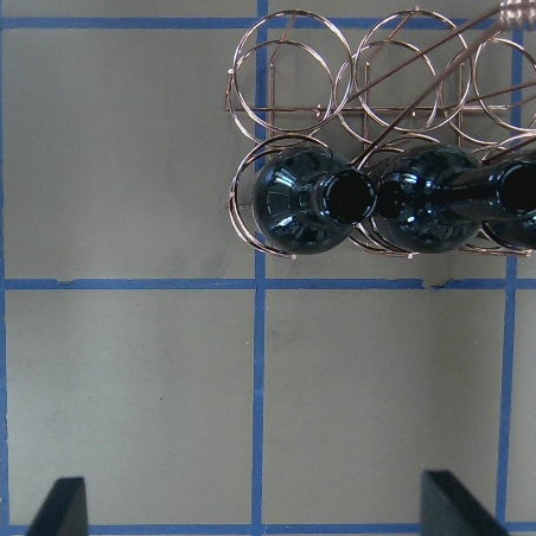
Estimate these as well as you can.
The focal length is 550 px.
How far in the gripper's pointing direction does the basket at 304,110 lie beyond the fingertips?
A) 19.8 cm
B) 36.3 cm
B) 36.3 cm
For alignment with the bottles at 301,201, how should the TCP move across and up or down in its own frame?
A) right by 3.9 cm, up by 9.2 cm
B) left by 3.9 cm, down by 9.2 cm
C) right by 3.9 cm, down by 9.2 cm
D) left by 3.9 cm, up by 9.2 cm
A) right by 3.9 cm, up by 9.2 cm
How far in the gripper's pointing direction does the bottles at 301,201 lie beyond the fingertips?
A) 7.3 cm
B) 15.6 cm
B) 15.6 cm
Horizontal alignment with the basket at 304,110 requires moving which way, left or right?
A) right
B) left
A) right
